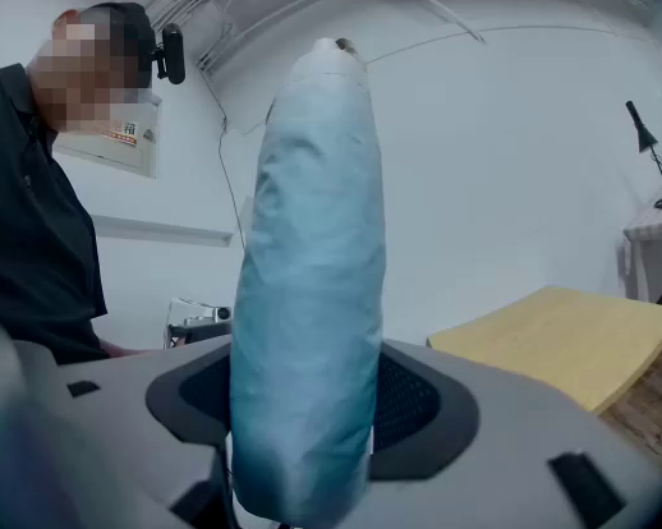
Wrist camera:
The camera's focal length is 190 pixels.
Could you estimate how far pixel (431,120) is from the camera? Answer: It's about 72.6 centimetres away.
Could you estimate how far pixel (444,344) is from the camera? Answer: It's about 65.4 centimetres away.
Could you estimate how far pixel (155,263) is from the camera? Answer: It's about 55.4 centimetres away.
Could you estimate how far pixel (395,240) is from the camera? Answer: It's about 81.1 centimetres away.
Could you estimate how far pixel (166,345) is from the camera? Answer: It's about 18.6 centimetres away.
Could you estimate how far pixel (249,70) is from the camera? Answer: It's about 95.9 centimetres away.
Tell me how far it is between pixel (166,345) and pixel (249,70). Answer: I'd say 177.7 centimetres.
